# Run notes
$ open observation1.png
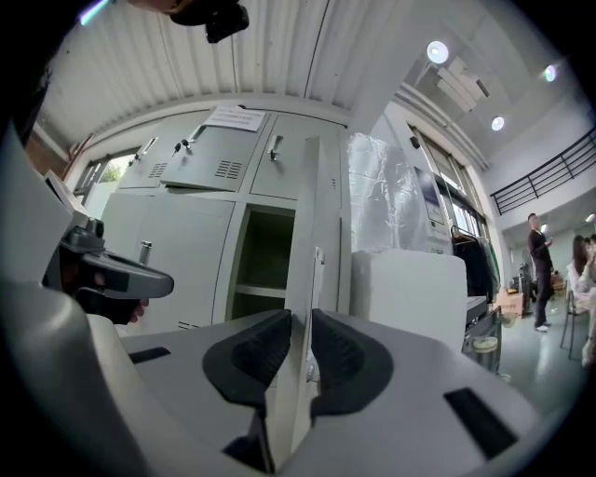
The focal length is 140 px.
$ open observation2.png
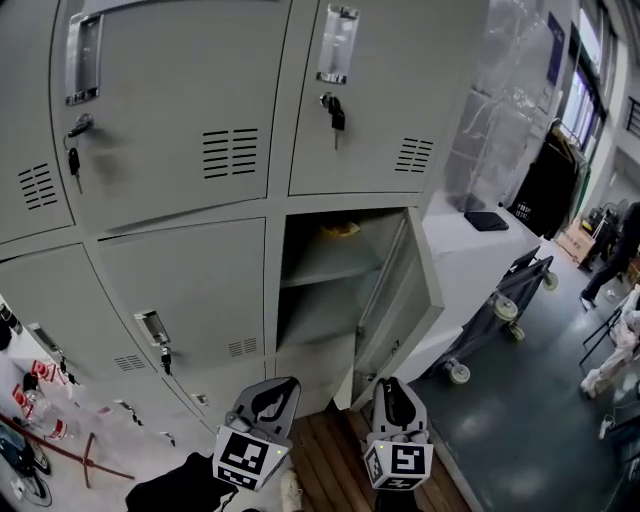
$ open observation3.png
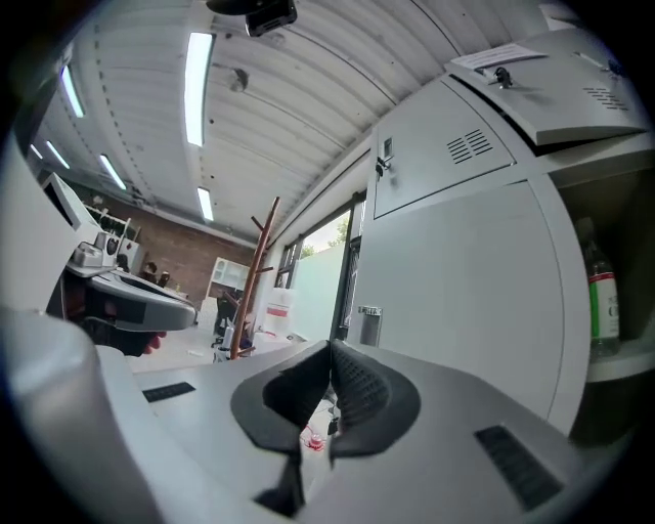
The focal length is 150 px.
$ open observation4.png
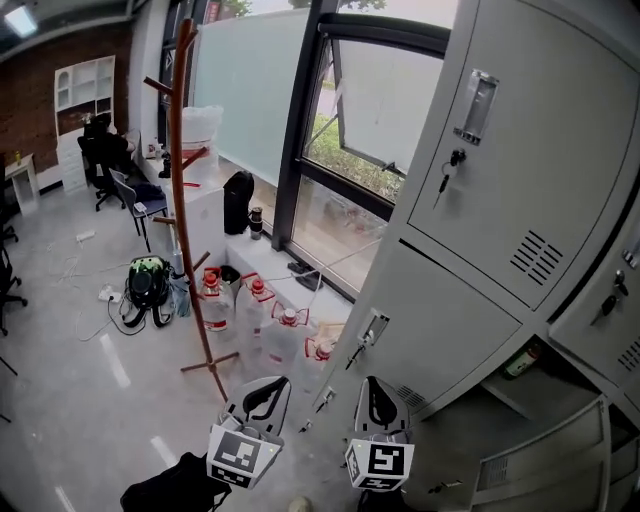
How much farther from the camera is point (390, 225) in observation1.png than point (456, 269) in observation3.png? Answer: 31.7 centimeters
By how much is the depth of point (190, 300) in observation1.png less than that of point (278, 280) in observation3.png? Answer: 363.0 centimeters
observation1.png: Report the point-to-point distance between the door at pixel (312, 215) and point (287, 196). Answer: about 27.2 centimeters
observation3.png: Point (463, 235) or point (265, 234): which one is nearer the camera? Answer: point (463, 235)
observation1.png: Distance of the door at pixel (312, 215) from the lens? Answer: about 12.8 centimeters
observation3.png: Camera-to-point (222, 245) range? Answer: about 400.1 centimeters
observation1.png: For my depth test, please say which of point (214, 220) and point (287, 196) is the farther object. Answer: point (287, 196)
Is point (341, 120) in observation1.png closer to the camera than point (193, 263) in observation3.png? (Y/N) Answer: Y
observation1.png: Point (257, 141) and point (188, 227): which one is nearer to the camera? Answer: point (188, 227)
